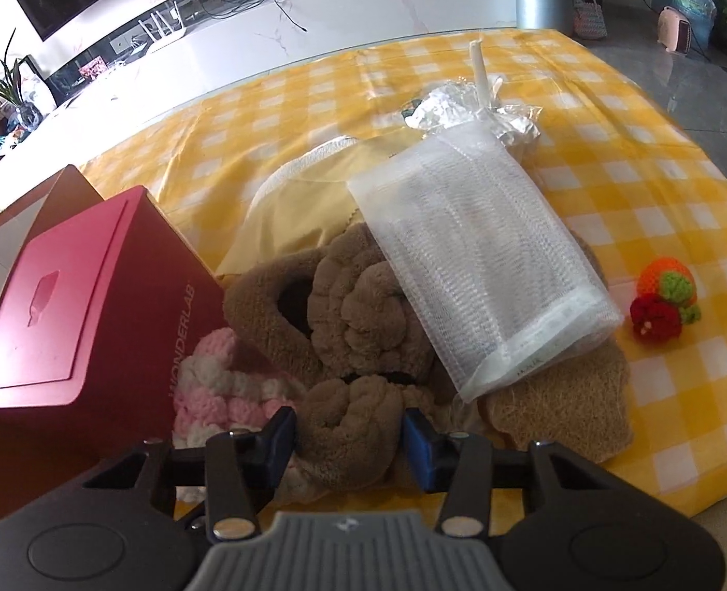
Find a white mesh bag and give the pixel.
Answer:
(480,275)

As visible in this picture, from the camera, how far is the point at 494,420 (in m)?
0.156

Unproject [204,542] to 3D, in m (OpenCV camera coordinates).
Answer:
(-0.026, 0.040, 0.050)

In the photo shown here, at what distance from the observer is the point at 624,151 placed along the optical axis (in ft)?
0.897

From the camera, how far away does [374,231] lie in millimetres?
189

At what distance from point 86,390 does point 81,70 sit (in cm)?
222.9

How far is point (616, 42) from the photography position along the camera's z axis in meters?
1.203

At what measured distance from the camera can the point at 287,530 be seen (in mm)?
54

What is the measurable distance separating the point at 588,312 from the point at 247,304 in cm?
14.7

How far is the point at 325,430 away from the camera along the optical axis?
0.134 metres

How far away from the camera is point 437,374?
0.562 ft

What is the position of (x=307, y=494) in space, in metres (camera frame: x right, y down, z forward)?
(-0.026, 0.093, 0.165)

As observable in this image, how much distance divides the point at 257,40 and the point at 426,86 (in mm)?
1369

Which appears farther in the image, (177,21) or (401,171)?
(177,21)

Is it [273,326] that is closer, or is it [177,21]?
[273,326]

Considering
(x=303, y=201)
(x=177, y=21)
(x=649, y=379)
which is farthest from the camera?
(x=177, y=21)

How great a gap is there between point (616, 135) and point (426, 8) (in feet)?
4.758

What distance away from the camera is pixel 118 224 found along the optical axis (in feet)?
0.520

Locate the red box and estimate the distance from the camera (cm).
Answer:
[70, 312], 13.5 cm
